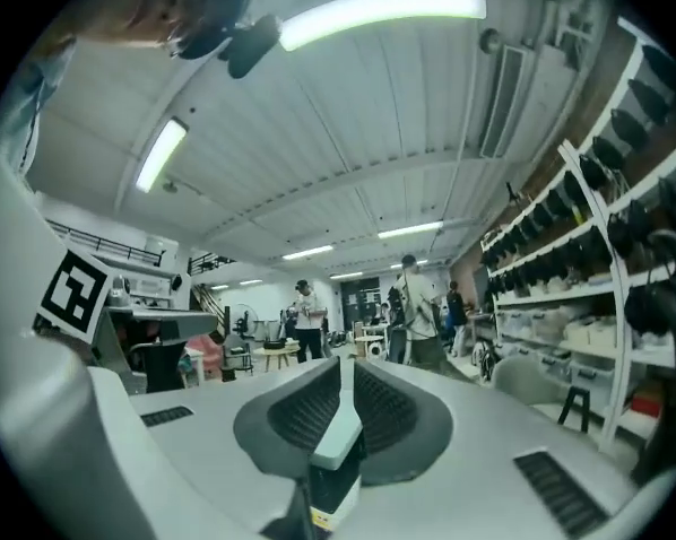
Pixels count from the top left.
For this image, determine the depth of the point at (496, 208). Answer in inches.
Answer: 97.9 in.
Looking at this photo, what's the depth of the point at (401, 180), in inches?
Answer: 94.1 in.
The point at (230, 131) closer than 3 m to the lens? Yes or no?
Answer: Yes.
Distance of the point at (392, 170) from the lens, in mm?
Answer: 1970 mm.
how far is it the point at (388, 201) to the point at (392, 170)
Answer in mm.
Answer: 990 mm.
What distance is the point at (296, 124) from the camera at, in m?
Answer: 1.477 m.
